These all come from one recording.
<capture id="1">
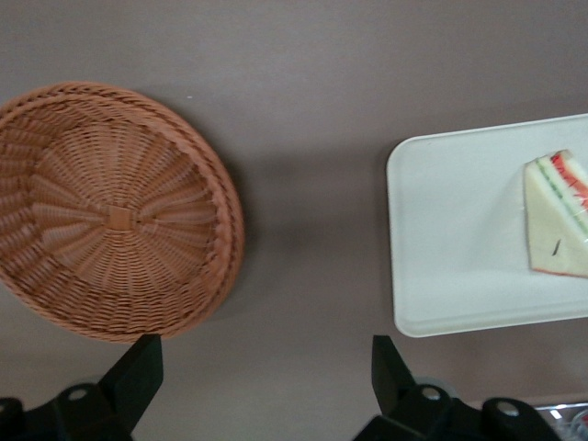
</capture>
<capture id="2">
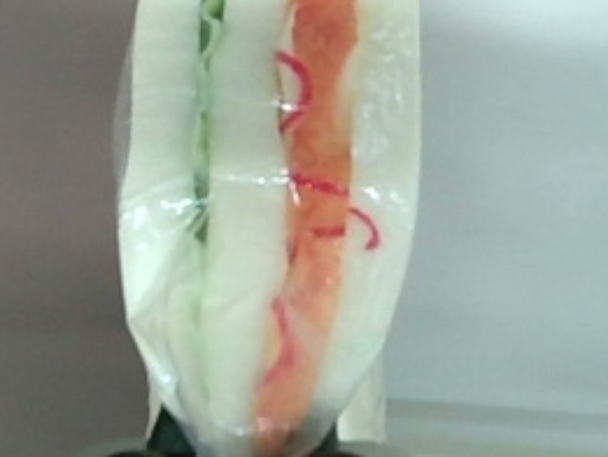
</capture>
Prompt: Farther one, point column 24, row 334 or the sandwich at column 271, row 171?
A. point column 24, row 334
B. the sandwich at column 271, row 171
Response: A

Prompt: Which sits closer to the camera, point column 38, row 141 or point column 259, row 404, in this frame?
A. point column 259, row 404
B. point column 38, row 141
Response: A

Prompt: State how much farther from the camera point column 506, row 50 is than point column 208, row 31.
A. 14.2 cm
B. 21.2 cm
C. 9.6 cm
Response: A

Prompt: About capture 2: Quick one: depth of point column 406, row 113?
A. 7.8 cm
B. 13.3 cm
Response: B

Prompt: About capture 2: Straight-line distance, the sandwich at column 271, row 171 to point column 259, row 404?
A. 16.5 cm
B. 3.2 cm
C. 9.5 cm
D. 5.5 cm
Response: B

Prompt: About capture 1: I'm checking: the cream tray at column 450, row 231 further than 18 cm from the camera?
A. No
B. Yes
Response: B

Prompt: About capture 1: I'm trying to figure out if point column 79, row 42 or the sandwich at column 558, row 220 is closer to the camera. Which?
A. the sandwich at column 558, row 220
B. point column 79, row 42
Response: B

